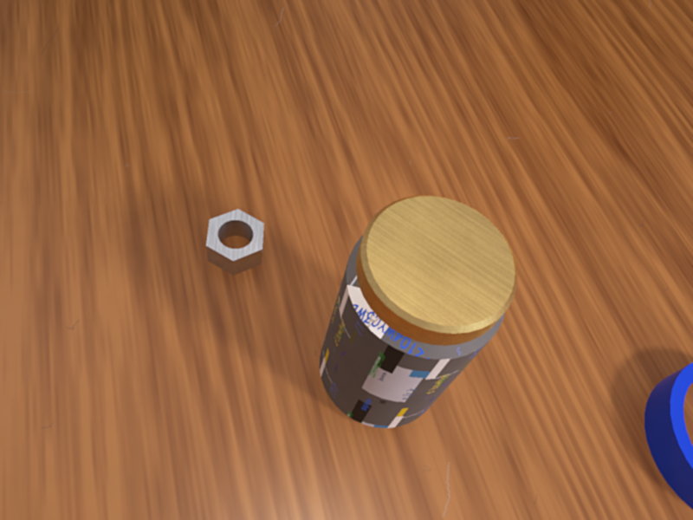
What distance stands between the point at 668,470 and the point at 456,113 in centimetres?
28.0

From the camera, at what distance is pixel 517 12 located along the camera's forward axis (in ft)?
1.75

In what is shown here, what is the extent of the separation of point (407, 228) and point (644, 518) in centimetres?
21.4

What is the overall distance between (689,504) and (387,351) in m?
0.21

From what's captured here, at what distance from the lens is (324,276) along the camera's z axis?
1.147 feet

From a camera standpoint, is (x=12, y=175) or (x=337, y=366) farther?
(x=12, y=175)

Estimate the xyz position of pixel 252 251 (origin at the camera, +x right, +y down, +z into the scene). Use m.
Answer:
(-0.055, -0.005, 0.331)

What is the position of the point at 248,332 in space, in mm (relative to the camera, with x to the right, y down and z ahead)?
(-56, 41, 322)

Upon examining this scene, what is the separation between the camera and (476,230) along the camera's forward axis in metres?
0.23

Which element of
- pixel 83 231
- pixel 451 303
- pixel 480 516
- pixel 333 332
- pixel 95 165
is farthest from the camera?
pixel 95 165

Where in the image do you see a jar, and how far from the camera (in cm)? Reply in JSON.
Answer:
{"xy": [414, 308], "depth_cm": 20.7}

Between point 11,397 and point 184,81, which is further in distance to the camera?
point 184,81

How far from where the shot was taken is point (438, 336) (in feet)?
0.68

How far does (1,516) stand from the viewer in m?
0.26

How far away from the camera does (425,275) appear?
0.21 metres

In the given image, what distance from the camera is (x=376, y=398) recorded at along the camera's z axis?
26.5 centimetres

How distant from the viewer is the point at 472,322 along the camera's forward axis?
20.7cm

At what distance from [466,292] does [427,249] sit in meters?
0.02
